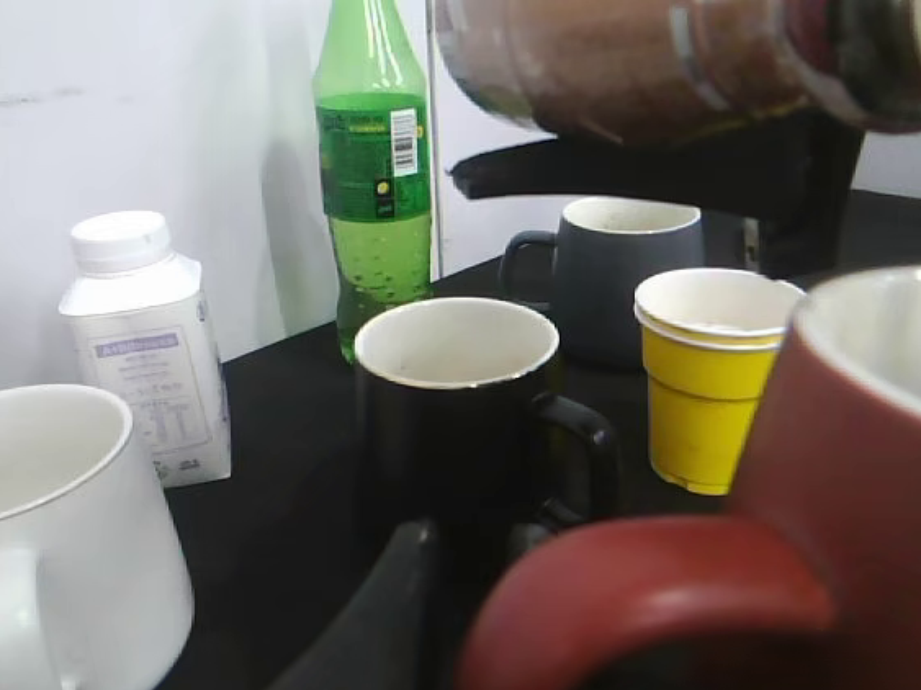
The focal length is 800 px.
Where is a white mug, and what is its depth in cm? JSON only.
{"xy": [28, 558], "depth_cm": 22.1}
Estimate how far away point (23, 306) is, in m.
0.408
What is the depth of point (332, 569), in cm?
31.9
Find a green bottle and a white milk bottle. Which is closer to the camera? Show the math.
Green bottle: at (368, 164), depth ~ 42.2 cm
White milk bottle: at (144, 344), depth ~ 34.3 cm
Comparison: 34.3 < 42.2
Answer: white milk bottle
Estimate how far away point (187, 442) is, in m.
0.366
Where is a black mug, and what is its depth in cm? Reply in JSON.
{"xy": [453, 425], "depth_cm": 28.6}
